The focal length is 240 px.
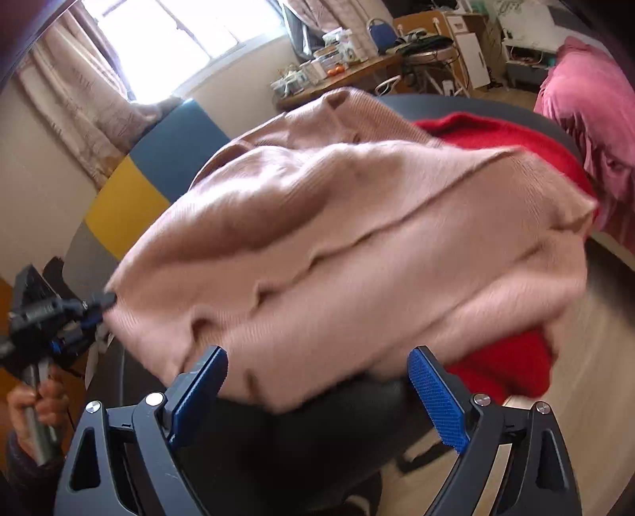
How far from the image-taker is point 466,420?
55 millimetres

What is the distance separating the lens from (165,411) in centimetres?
5.8

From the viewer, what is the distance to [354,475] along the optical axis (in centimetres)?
11.8

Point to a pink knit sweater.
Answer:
(357, 238)

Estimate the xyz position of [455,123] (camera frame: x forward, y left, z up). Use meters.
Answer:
(0.232, -0.179, 0.200)

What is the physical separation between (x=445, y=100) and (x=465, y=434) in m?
0.517

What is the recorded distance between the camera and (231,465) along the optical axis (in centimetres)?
15.8

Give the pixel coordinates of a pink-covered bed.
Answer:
[587, 79]

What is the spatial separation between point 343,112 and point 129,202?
3.300ft

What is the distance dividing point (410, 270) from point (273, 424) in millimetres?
153

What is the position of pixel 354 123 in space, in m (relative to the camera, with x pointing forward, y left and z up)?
(0.258, -0.046, 0.193)

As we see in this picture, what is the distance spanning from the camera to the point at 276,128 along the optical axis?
27.6 cm

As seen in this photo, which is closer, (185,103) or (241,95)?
(185,103)

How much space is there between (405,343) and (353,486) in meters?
0.105

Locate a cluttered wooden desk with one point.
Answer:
(349, 72)

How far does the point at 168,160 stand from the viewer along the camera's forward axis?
0.805m

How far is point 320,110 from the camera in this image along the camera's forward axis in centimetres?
25.0

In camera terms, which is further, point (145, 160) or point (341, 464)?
point (145, 160)

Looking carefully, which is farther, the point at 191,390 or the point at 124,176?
the point at 124,176

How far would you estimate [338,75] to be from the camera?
85.0 centimetres

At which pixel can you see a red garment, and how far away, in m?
(496,139), 0.192 m
